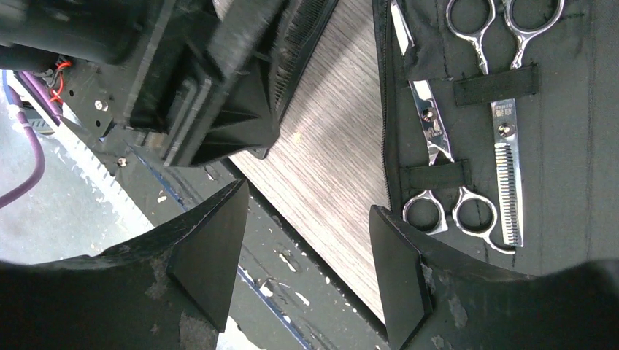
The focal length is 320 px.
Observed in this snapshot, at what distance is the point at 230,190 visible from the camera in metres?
0.14

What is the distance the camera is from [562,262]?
0.600 ft

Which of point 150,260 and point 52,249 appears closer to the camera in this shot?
point 150,260

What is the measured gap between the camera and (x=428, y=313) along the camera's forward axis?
75 millimetres

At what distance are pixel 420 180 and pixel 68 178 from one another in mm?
346

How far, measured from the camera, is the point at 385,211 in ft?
0.43

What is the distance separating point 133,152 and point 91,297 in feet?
0.90

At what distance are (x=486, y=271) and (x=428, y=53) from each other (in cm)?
14.4

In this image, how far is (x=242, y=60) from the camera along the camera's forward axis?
0.402 ft

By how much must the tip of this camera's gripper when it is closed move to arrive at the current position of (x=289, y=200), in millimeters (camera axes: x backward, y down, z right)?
(-96, 2, -14)

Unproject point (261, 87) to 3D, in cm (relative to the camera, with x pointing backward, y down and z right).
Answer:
(-16.4, -4.6, -2.6)

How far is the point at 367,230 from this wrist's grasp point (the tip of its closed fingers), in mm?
92

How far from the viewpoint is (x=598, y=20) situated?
15.5 centimetres

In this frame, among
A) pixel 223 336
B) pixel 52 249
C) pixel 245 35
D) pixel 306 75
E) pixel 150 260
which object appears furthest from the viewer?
pixel 52 249

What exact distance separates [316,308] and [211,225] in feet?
0.59

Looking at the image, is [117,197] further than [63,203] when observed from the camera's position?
No

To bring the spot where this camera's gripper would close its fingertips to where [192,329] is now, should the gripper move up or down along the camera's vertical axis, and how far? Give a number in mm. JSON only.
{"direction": "down", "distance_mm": 25}

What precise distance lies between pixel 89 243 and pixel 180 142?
28.3 centimetres

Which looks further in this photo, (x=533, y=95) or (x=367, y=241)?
(x=367, y=241)

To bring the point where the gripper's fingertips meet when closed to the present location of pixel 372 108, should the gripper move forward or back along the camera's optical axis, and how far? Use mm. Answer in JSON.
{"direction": "forward", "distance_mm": 60}

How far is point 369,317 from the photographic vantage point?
0.24 m

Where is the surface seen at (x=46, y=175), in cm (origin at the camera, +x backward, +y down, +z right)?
(-33.8, -0.1, -28.7)

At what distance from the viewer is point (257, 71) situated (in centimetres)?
15.4

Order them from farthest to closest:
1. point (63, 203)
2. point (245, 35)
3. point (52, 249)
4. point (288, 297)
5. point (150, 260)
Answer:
point (52, 249), point (63, 203), point (288, 297), point (245, 35), point (150, 260)

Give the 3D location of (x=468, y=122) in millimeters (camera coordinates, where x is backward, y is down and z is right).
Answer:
(-185, -32, 92)

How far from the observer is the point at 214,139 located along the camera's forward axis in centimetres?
17.1

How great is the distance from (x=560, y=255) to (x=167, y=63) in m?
0.23
